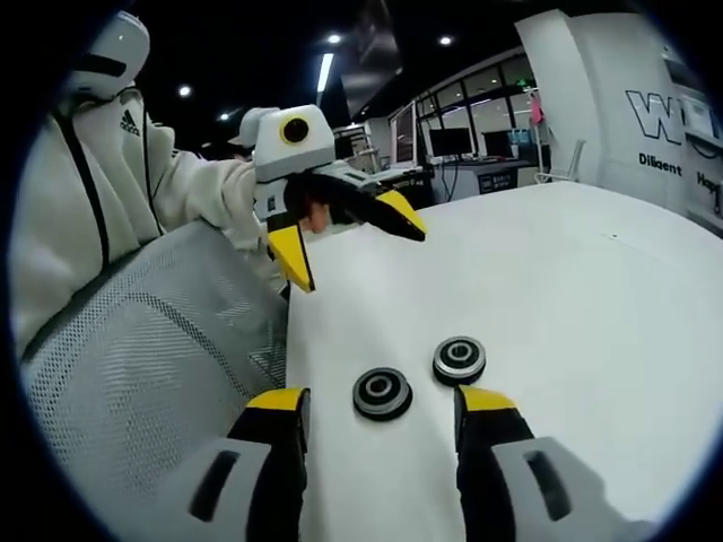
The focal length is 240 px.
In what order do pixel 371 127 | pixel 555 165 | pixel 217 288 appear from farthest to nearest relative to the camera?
pixel 371 127 > pixel 555 165 > pixel 217 288

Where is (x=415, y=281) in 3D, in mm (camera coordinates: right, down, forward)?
(58, 6, 322)

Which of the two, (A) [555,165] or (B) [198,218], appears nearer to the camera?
(B) [198,218]

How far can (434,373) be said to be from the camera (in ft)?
0.577

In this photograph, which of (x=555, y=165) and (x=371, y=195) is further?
(x=555, y=165)

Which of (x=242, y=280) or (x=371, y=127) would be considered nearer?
(x=242, y=280)

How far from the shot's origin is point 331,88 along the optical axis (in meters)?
3.190

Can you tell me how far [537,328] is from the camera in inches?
7.36

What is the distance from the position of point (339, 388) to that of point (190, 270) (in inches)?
8.26

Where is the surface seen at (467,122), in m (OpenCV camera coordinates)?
(1.699, -2.774, 3.387)

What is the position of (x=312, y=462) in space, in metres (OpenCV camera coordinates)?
(-0.043, 0.133, 0.130)

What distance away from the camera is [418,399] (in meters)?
0.165

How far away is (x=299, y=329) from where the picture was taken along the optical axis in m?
0.286

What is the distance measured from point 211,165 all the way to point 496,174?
7.438 feet

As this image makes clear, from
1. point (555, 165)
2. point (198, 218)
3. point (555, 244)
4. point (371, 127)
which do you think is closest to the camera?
point (198, 218)

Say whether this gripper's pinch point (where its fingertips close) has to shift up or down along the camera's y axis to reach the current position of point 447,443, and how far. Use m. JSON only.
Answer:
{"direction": "down", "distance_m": 0.048}

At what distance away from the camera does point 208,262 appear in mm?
249

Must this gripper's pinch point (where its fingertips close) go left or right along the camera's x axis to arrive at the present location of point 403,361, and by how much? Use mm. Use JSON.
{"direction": "right", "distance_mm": 24}

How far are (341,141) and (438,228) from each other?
11.490 ft

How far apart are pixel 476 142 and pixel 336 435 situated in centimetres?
448.4

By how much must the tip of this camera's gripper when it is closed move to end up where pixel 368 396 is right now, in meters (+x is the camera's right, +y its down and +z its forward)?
(-0.006, 0.024, 0.031)

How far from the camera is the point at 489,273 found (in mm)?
292

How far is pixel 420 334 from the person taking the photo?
229 mm

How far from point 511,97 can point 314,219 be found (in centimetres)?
385.2

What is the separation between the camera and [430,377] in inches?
7.08

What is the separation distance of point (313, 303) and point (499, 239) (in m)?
0.328

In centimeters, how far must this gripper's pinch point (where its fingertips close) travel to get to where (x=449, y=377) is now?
6.5
